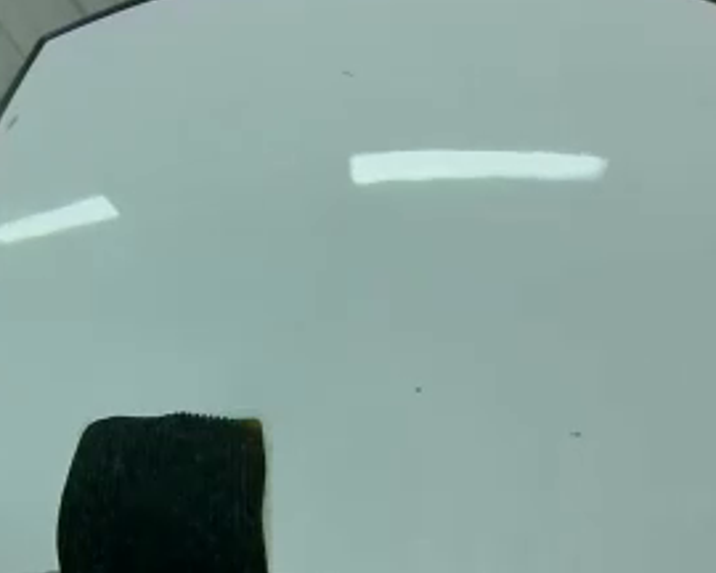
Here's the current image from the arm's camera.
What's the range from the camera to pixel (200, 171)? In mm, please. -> ~261 millimeters
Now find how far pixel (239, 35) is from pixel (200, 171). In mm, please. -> ~172 millimeters
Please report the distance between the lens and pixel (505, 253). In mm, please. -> ~227 millimeters
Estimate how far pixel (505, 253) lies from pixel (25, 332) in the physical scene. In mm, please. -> ~293 millimeters
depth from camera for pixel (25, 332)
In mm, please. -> ~202 millimeters
